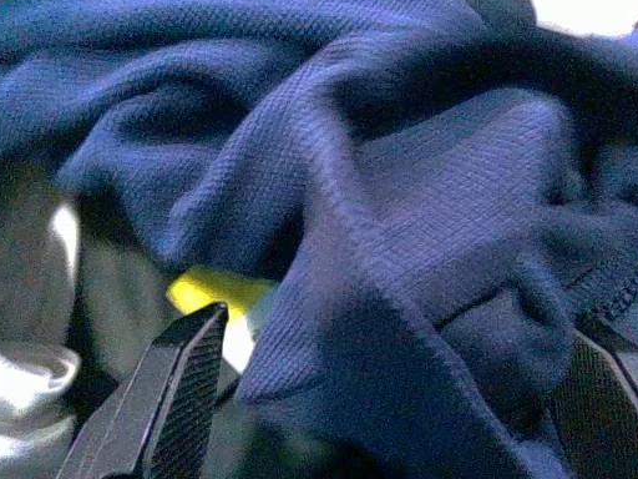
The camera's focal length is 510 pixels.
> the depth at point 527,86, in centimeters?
roughly 8.7 centimeters
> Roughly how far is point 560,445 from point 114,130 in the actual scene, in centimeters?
roughly 10.3 centimeters
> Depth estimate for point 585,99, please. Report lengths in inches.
roughly 3.4 inches
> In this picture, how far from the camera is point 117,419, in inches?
roughly 2.8 inches
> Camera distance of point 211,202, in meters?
roughly 0.088 meters
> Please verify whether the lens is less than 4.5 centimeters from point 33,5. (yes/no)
no
